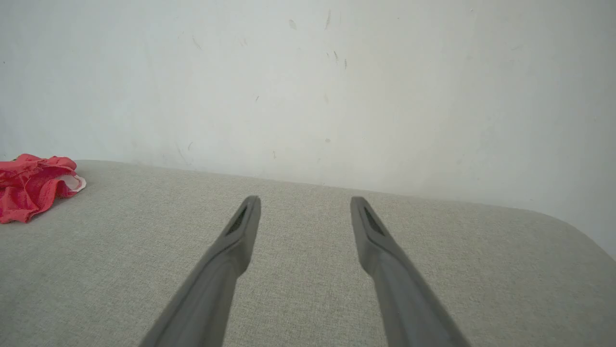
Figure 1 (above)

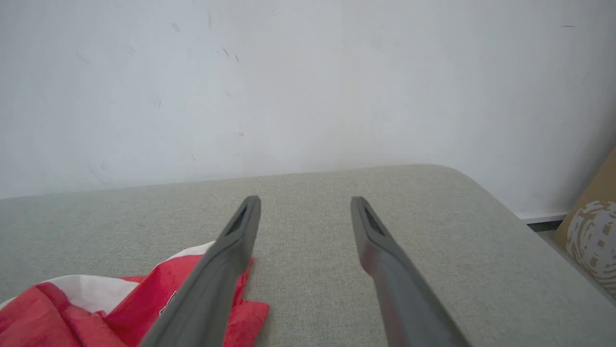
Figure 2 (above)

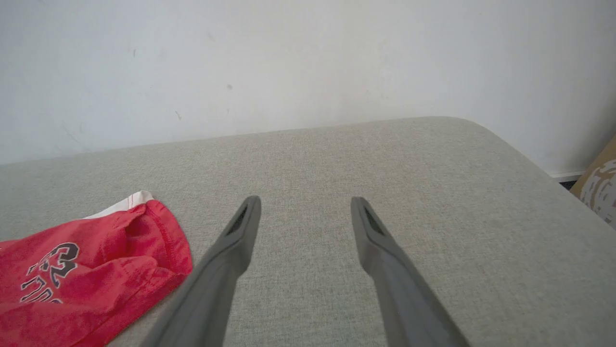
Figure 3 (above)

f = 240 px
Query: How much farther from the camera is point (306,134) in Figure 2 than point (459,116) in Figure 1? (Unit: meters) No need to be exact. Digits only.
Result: 0.11
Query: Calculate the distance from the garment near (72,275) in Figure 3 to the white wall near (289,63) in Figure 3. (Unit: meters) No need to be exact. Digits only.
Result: 0.41
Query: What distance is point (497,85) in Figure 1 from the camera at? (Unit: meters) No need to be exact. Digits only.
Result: 0.38
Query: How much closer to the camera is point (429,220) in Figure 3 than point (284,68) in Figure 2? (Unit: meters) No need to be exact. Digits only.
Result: 0.23
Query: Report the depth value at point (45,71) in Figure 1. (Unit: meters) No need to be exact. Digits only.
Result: 0.58
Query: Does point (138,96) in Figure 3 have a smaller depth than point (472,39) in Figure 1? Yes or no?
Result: No.
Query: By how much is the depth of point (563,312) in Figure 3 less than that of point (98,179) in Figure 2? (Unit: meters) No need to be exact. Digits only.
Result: 0.43
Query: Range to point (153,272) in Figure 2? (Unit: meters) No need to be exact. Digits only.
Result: 0.23
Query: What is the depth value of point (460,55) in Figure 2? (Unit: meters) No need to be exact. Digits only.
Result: 0.44
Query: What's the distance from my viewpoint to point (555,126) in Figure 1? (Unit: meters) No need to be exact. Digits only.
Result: 0.38
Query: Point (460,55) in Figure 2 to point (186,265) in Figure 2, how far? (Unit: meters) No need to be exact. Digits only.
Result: 0.56
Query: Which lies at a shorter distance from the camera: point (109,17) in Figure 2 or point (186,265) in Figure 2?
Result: point (186,265) in Figure 2
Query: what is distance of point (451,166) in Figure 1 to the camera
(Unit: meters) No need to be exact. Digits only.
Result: 0.46
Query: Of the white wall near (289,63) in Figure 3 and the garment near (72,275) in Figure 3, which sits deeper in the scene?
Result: white wall
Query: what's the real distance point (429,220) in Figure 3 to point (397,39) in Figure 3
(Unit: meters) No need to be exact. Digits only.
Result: 0.34
